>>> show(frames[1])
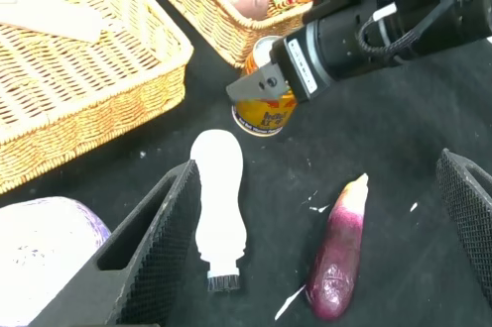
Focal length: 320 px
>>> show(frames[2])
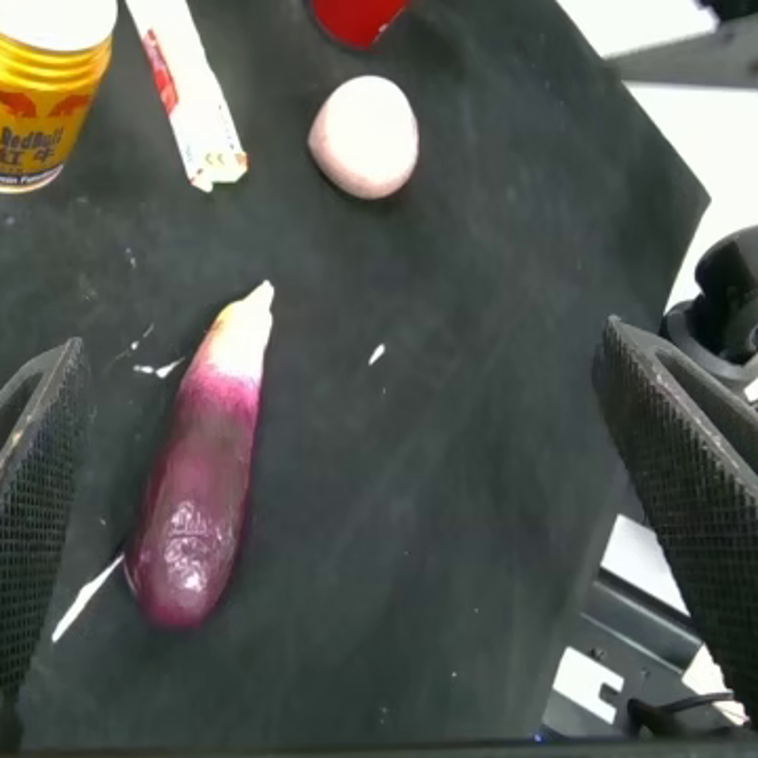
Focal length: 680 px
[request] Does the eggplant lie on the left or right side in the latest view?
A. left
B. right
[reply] A
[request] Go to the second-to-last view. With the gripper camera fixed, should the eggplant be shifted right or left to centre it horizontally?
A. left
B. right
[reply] A
